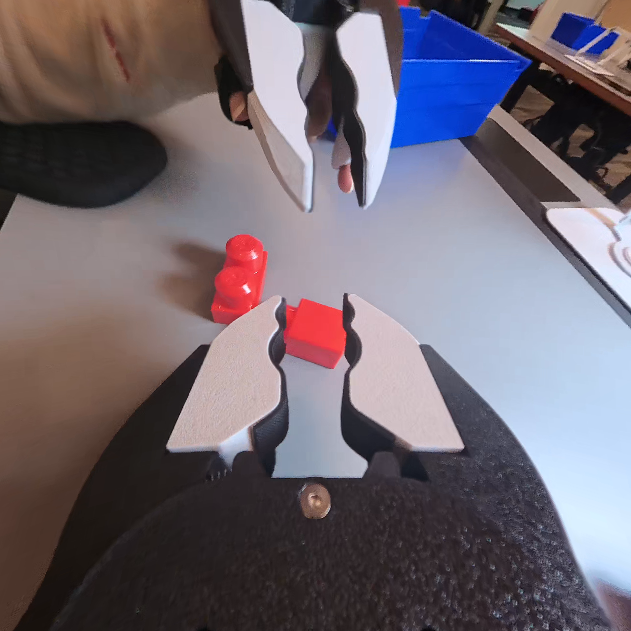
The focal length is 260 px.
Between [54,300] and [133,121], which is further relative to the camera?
[133,121]

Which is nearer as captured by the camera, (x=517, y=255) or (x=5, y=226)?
(x=5, y=226)

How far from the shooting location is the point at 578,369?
0.775ft

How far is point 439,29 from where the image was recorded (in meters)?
0.45

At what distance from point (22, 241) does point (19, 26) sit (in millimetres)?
148

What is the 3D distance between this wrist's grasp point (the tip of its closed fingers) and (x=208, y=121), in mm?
343

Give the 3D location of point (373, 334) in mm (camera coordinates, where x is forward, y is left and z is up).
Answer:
(100, -22, -7)

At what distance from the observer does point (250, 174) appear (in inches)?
11.83

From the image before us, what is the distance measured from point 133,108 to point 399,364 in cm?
31.1

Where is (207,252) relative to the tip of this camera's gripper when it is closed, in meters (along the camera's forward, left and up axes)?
(0.088, 0.094, 0.047)

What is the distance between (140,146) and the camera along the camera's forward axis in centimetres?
26.4

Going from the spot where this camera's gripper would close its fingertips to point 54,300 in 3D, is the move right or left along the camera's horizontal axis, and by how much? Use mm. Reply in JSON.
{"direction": "left", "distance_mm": 184}

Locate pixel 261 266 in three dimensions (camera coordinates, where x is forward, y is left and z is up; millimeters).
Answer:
(203, 41, 38)

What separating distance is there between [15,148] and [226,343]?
12.20 inches

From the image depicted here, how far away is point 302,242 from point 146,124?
0.25 m

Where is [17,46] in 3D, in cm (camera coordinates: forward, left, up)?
(19.2, 21.6, 19.5)

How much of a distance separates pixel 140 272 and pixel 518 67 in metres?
0.56

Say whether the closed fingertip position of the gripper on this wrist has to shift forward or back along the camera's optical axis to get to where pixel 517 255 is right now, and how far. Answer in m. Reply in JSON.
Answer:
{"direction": "forward", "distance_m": 0.163}

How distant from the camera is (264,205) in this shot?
0.28 metres

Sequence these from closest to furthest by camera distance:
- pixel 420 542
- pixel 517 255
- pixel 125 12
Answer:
pixel 420 542 → pixel 125 12 → pixel 517 255

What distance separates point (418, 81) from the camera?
30.8cm

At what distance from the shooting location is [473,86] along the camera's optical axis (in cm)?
35.6

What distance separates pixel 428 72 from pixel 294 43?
273 mm

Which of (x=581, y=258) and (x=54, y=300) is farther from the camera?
(x=581, y=258)

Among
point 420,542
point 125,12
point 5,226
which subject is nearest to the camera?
point 420,542

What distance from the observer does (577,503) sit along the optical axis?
0.18m

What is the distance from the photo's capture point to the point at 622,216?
39.2cm
